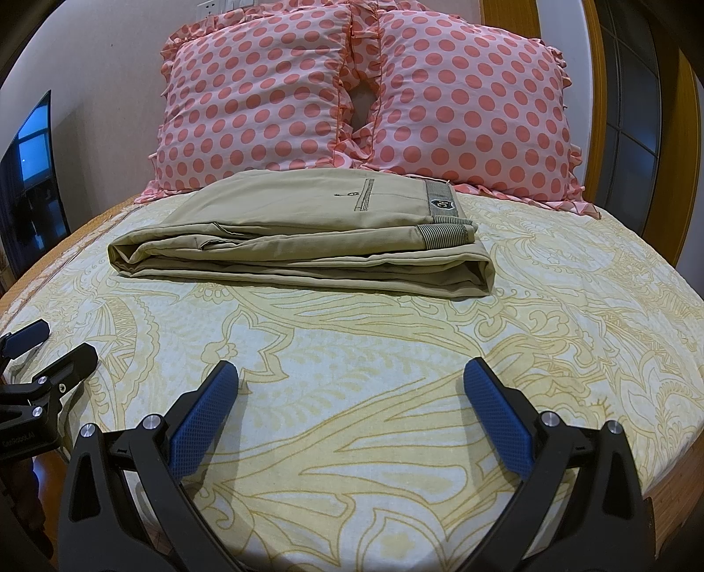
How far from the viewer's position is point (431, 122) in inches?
14.20

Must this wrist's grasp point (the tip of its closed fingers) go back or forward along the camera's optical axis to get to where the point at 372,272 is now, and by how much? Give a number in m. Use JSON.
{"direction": "forward", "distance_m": 0.042}

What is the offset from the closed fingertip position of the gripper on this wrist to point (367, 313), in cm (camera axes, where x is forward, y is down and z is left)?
(2.0, -2.2, -0.7)

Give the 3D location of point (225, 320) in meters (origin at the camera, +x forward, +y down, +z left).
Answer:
(0.146, 0.019, 0.073)

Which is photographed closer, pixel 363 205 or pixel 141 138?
pixel 363 205

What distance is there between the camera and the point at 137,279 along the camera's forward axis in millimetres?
186

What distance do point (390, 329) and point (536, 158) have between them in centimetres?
41.8

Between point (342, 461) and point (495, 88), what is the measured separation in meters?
0.51

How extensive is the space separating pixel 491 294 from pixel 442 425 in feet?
0.31

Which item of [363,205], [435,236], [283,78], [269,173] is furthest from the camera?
[283,78]

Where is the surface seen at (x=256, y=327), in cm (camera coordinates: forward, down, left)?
(14.2, 2.2, 5.2)

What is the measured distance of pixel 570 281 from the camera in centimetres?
16.8

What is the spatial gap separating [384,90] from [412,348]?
1.549ft

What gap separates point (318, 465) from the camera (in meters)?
0.08

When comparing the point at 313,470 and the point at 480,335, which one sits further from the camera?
the point at 480,335

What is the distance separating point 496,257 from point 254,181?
286 mm

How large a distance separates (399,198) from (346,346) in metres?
0.18

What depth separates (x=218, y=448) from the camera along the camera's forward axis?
84 millimetres

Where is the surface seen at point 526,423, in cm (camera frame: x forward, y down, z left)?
(6.1, 4.0, -5.2)

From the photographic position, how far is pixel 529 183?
0.36 metres

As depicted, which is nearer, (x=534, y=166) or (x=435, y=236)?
(x=435, y=236)

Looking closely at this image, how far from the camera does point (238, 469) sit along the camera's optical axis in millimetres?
78

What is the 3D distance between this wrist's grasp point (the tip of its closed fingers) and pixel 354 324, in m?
0.02

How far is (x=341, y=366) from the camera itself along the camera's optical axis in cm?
12.0

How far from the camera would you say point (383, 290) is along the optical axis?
0.542 ft

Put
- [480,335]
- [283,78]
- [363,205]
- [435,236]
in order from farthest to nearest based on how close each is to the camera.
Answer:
1. [283,78]
2. [363,205]
3. [435,236]
4. [480,335]

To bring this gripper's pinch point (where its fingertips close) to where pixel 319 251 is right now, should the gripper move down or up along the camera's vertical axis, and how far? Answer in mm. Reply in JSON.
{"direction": "up", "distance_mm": 59}
